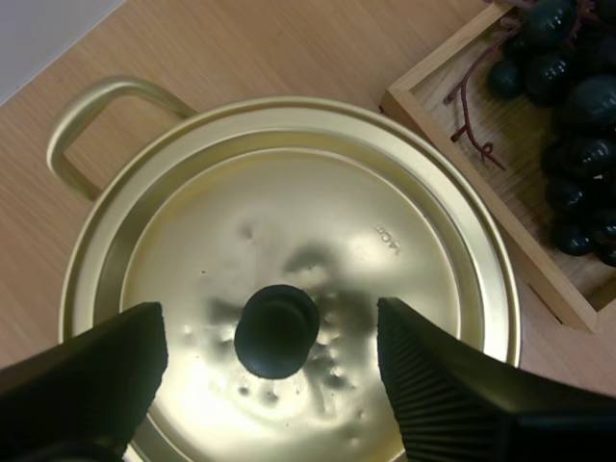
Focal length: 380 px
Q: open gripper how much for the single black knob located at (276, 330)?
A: It's about 2.4 cm across.
